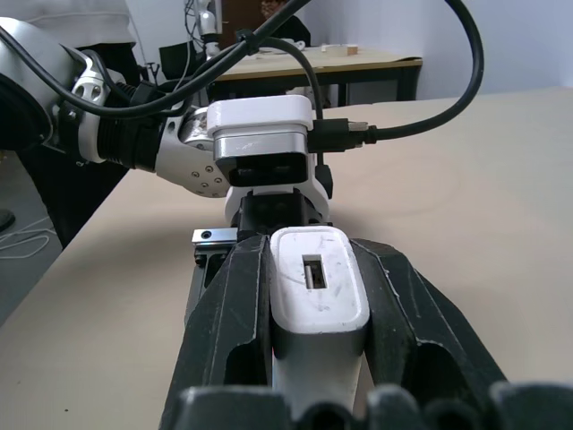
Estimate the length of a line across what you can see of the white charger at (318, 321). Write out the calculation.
Actual span ≈ 2.0 cm
Edge pixels: (275, 323), (368, 320)
Span in pixels = √((368 − 275)² + (323 − 320)²) = 93 px
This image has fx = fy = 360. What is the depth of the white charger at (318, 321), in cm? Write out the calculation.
Depth = focal length × actual span ÷ span in pixels = 360 × 2.0 ÷ 93 = 7.7 cm
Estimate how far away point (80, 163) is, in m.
0.261
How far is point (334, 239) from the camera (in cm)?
9.8
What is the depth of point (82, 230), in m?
0.337
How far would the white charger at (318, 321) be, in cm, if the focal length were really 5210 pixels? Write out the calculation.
Depth = focal length × actual span ÷ span in pixels = 5210 × 2.0 ÷ 93 = 112.0 cm
